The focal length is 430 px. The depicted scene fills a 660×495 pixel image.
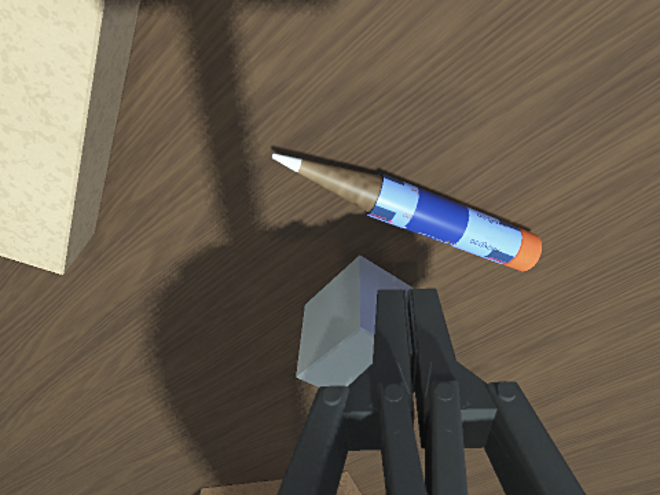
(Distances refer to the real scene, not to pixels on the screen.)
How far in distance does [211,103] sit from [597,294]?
0.20m

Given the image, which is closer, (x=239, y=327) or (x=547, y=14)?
(x=547, y=14)

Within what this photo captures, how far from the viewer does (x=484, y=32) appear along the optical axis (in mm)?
132

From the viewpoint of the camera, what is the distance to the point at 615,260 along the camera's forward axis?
190mm

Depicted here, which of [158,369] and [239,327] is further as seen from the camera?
[158,369]

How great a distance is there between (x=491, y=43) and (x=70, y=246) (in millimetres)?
165

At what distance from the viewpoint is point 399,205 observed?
0.16 metres

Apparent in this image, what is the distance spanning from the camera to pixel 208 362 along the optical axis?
0.25 metres

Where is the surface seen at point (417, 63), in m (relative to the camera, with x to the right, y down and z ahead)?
(0.029, -0.061, 0.140)

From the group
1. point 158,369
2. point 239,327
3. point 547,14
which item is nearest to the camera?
point 547,14

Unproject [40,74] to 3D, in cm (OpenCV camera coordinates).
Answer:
(-7.7, -4.6, 12.3)

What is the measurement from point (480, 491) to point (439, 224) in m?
0.32

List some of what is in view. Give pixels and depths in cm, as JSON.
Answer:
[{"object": "marker", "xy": [425, 213], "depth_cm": 16.0}, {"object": "cube", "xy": [343, 325], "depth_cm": 17.5}]

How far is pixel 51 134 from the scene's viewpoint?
0.442 ft

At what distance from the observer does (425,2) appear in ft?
0.42

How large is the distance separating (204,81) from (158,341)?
5.95 inches

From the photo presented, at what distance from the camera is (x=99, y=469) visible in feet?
1.16

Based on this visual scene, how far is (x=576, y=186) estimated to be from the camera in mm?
166
